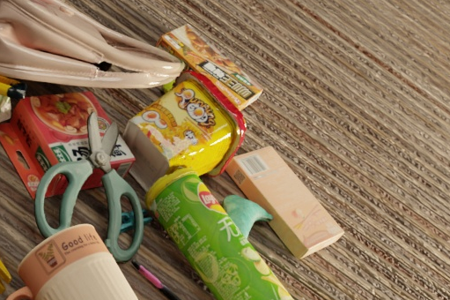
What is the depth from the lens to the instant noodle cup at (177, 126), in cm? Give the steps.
Edges: (140, 186), (235, 110)
Actual size across the view ~ 14.7 cm
Apparent size = sqrt((235 - 140)**2 + (186 - 110)**2) = 122 px
Focal length ~ 810 px
Depth = focal length * actual size / apparent size = 810 * 14.7 / 122 = 97.6 cm
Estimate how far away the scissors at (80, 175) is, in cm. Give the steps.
Edges: (115, 125), (115, 259)
Actual size across the view ~ 14.8 cm
Apparent size = 259 - 125 = 134 px
Depth = focal length * actual size / apparent size = 810 * 14.8 / 134 = 89.5 cm
